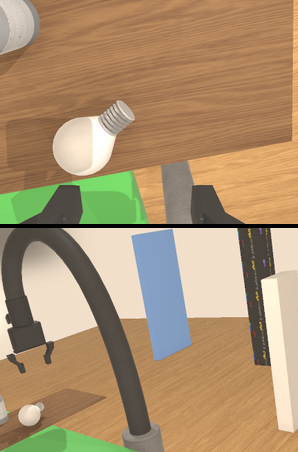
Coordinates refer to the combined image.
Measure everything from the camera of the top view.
Prompt: How much greater is the camera distance to point (x=161, y=187) than to point (x=37, y=101)? Measure in cm. Answer in a sentence.
Response: It's 98.4 centimetres deeper.

Prompt: If I'm looking through this camera, how far away is the bulb @ (x=90, y=139)? Measure in cm. Tell me briefly.
Response: 25.0 centimetres from the camera.

Prompt: In terms of depth, which comes first from the camera: point (x=278, y=74) or the bottle @ (x=0, y=22)? Tell me briefly.
Response: Should be the bottle @ (x=0, y=22).

Prompt: depth from camera for point (x=98, y=65)
Measure in cm. Tell me briefly.
Response: Estimated at 27.6 centimetres.

Prompt: What's the 3D distance the bulb @ (x=90, y=139) to point (x=79, y=52)? Measure in cm. Tell me briefly.
Response: 8.9 centimetres or so.

Prompt: Say the depth of point (x=79, y=52). Measure in cm. Answer in a sentence.
Response: It's roughly 27.1 centimetres from the lens.

Prompt: Looking at this photo, what's the depth of point (x=81, y=126)? Measure in cm. Answer in a sentence.
Response: I'd say 25.4 centimetres.

Prompt: What's the camera's distance to point (x=138, y=8)? Measure in cm. Tell me briefly.
Response: Approximately 25.8 centimetres.

